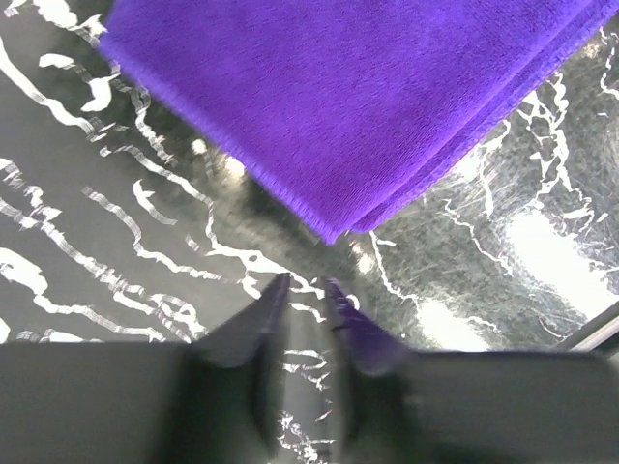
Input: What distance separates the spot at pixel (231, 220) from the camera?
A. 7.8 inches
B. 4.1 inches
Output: A
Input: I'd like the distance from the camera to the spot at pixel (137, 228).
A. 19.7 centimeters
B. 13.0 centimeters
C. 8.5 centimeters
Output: A
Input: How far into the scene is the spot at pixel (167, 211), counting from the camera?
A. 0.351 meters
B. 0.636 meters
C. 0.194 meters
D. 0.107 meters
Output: C
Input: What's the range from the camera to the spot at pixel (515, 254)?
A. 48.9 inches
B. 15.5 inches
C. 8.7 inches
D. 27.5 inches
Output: C
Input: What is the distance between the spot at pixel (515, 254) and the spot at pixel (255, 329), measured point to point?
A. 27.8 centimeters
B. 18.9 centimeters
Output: B
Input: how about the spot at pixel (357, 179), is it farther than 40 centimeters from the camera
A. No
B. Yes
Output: A
